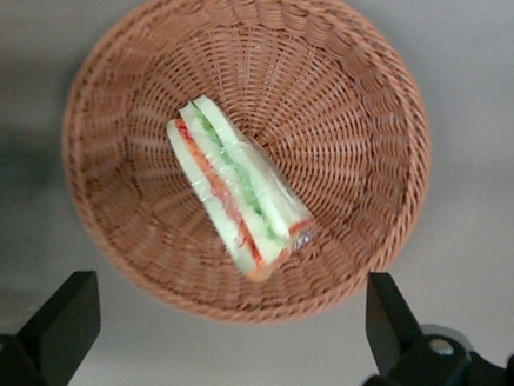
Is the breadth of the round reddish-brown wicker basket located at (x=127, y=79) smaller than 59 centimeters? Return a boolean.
true
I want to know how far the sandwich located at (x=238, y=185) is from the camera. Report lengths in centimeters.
The camera is 32.8 centimeters from the sandwich located at (x=238, y=185).
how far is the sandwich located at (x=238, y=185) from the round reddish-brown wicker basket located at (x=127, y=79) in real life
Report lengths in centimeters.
They're about 13.5 centimeters apart.
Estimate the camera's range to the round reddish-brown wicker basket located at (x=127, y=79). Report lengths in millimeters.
Somewhere near 377 millimeters.
